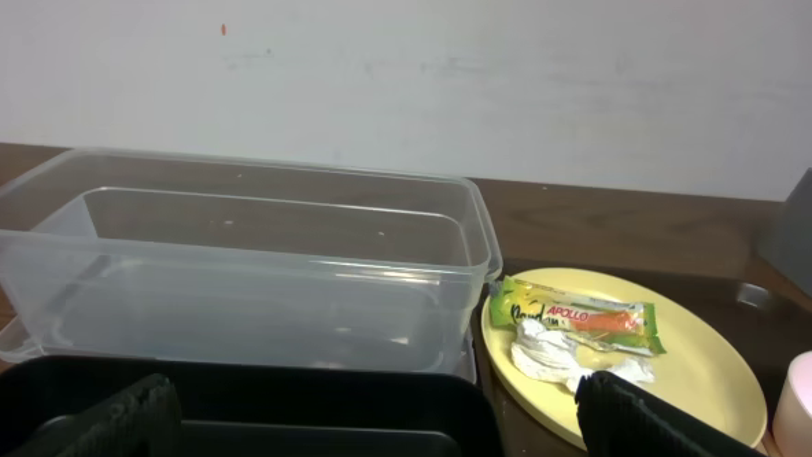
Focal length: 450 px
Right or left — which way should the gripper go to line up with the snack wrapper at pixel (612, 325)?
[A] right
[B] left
A

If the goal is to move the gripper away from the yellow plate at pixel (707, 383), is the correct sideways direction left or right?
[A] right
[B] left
B

